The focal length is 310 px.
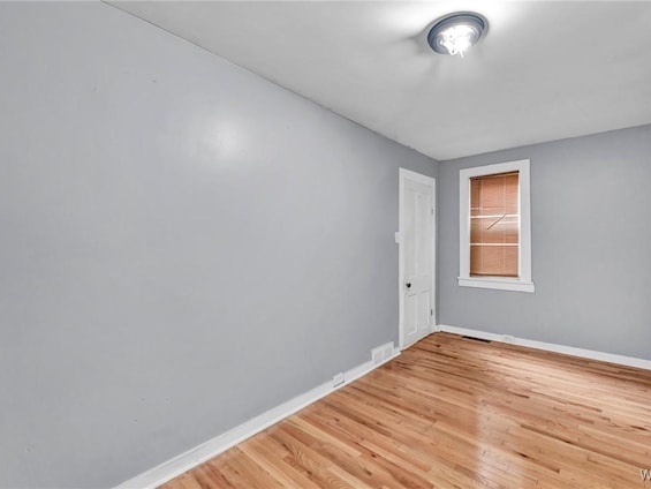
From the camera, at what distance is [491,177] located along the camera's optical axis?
414 centimetres

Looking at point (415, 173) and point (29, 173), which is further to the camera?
point (415, 173)

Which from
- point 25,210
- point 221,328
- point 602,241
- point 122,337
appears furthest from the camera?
point 602,241

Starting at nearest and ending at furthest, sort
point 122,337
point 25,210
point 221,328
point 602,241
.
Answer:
point 25,210 → point 122,337 → point 221,328 → point 602,241

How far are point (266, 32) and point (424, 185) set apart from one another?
293 cm

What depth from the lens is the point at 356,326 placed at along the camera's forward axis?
310 cm

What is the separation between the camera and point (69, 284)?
5.01ft

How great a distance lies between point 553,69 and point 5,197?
3.15 meters

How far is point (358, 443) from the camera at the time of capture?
2076mm

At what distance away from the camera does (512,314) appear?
12.8 ft

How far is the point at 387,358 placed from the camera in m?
3.47

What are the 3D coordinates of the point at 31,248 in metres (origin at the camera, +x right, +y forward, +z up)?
(-1.28, 1.44, -0.02)

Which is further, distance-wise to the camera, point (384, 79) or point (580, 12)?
point (384, 79)

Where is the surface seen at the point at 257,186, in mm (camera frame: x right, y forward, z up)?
(-478, 2270, 415)

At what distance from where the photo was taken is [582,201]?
11.2 feet

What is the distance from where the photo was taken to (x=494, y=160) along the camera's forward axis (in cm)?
403

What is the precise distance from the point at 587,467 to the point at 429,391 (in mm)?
1162

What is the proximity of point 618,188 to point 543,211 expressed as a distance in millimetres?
704

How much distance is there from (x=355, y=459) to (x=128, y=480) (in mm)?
1235

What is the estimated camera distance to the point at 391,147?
141 inches

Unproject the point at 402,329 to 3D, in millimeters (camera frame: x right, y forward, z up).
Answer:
(930, 3713, -1010)

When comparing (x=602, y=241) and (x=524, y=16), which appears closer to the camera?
(x=524, y=16)

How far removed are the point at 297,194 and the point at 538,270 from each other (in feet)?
10.3
